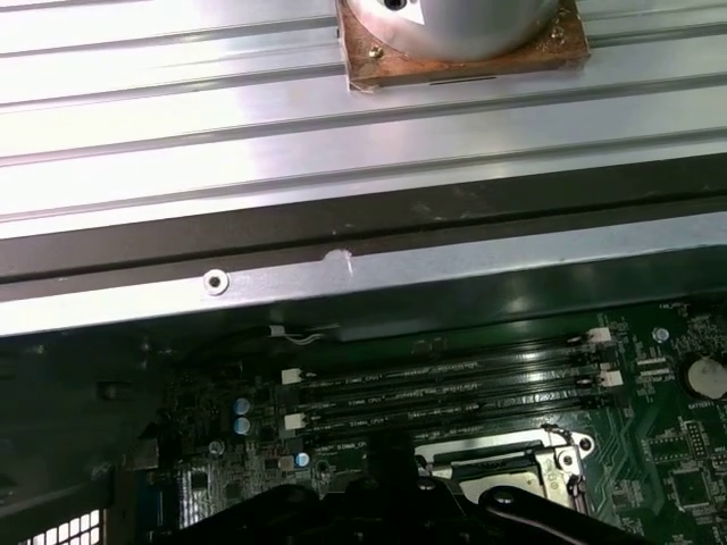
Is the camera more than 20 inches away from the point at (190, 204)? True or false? False
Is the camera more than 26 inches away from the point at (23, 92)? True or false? False
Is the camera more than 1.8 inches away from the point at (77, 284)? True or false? True
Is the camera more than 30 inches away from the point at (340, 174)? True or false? False
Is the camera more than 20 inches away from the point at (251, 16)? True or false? False
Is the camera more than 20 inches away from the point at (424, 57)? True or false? False
